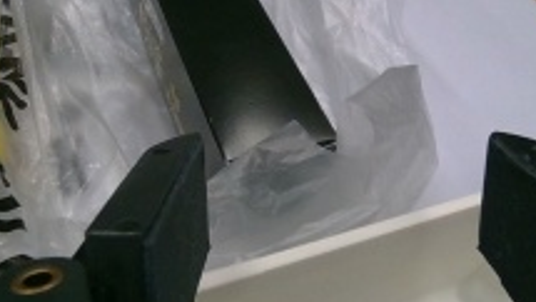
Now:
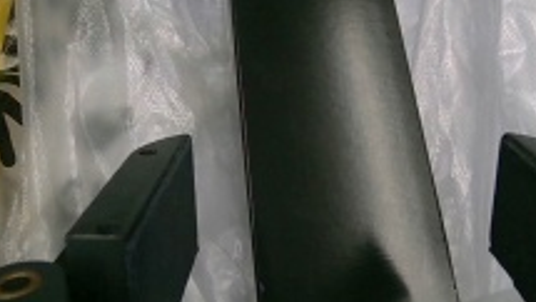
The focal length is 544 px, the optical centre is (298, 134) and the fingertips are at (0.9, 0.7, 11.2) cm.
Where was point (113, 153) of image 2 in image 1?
[85, 123]
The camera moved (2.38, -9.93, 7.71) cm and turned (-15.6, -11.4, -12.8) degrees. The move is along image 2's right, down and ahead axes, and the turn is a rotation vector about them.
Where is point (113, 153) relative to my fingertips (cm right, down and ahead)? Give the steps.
Same point in image 1: (85, 123)
Lens distortion: small
Without the rotation = (85, 123) rotated by (15.6, 11.4, 12.8) degrees = (218, -60)
Parallax in y = -60 - 153 = -213 px
Pixels from centre = -60 - 134 = -194 px
Depth = (focal length * move down - pixels from centre * move ahead) / parallax = (544 * (-9.93) - (-194) * 7.71) / (-213) = (-5401.92 - (-1495.74)) / (-213) = -3906.18 / (-213) = 18.3 cm
Right of the camera = (x - centre x) * depth / focal length = (113 - 298) * 18.3 / 544 = -6.2 cm
Down from the camera = (y - centre y) * depth / focal length = (153 - 134) * 18.3 / 544 = 0.6 cm
From the fingertips = (right, down, depth) - fingertips = (-6.2, 0.6, 18.3) - (0.9, 0.7, 11.2) = (-7.1, -0.1, 7.1) cm
Is that point where the fingertips would close? no
